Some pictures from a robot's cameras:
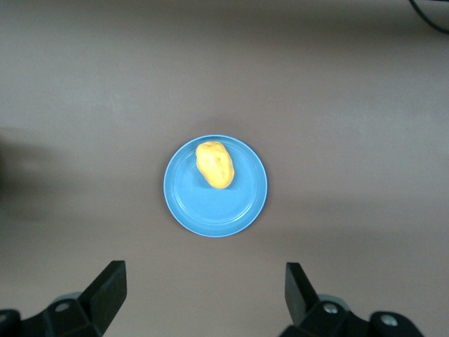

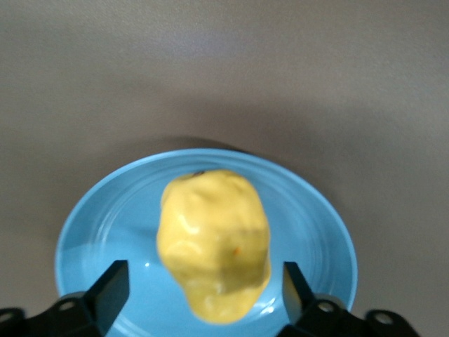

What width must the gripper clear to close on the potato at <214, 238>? 60 mm, roughly.
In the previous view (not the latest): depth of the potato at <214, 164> Approximately 484 mm.
